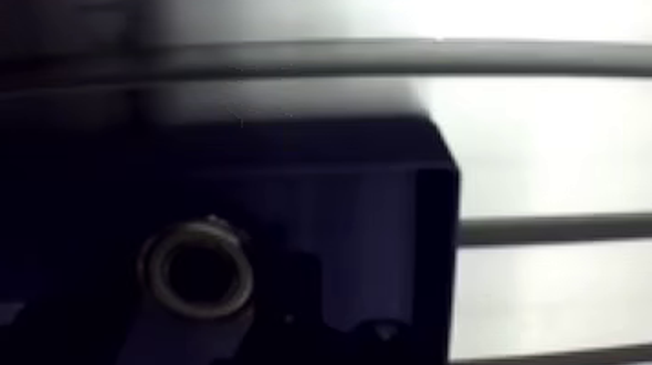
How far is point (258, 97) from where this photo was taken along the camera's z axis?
0.567ft

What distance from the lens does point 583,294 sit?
201 mm

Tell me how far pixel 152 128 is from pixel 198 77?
0.058 feet

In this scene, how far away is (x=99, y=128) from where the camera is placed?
0.572 feet

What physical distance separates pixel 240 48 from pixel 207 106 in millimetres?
17

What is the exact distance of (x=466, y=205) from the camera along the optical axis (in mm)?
187

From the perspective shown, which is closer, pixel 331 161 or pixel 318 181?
pixel 331 161

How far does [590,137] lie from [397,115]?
54 mm

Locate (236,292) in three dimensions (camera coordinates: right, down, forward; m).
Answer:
(-0.023, 0.028, 0.177)

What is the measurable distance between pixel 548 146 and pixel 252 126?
0.078 m

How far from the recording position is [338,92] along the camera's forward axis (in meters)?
0.173

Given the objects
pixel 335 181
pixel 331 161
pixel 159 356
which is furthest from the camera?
pixel 159 356

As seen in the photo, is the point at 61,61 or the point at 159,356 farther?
the point at 159,356

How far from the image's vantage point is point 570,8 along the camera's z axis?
0.165 m

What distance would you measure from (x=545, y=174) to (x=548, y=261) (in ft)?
0.094

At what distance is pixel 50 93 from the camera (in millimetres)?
170

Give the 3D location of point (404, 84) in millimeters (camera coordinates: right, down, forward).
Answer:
(19, -24, 173)

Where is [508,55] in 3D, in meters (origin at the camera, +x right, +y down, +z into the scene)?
(0.047, -0.033, 0.173)

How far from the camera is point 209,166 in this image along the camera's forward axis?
154 mm

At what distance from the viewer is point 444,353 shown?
6.83 inches

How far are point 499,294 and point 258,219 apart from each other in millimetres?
75

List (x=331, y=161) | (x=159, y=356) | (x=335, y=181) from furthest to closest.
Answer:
1. (x=159, y=356)
2. (x=335, y=181)
3. (x=331, y=161)
